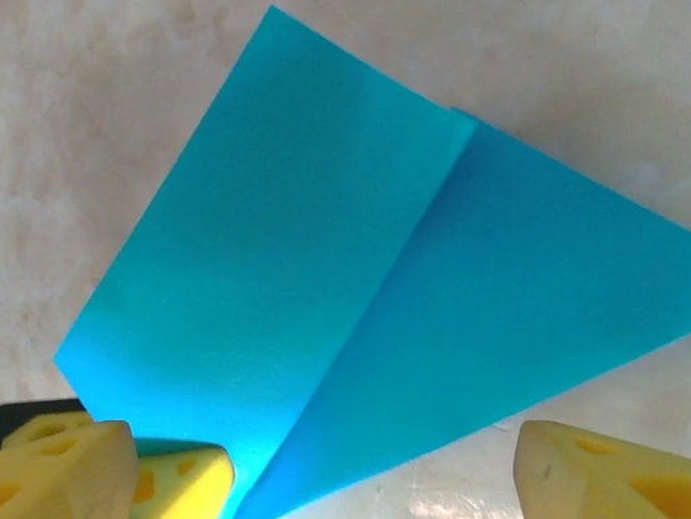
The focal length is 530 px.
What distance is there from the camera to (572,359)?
12.5 cm

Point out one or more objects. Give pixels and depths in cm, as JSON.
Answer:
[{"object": "paper", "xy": [403, 311], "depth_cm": 13.7}]

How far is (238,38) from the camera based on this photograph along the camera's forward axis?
7.68 inches

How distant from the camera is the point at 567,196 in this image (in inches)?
4.73

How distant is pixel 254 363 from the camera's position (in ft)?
0.462

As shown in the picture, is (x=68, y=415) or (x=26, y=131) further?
(x=26, y=131)

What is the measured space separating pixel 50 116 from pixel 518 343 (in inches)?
11.15

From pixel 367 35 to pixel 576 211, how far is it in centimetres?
8.5

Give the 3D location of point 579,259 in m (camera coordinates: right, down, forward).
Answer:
(0.053, 0.000, 0.120)

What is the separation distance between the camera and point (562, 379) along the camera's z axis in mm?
127

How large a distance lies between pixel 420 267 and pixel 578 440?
5.9 cm

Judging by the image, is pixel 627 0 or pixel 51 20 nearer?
pixel 627 0

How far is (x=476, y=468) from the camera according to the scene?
0.498 ft

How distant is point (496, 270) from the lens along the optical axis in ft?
0.418

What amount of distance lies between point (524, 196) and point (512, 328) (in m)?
0.032

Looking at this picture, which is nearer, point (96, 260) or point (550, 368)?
point (550, 368)

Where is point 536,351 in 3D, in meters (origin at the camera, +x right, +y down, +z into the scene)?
(0.046, 0.022, 0.128)

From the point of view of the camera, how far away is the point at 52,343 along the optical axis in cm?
30.8
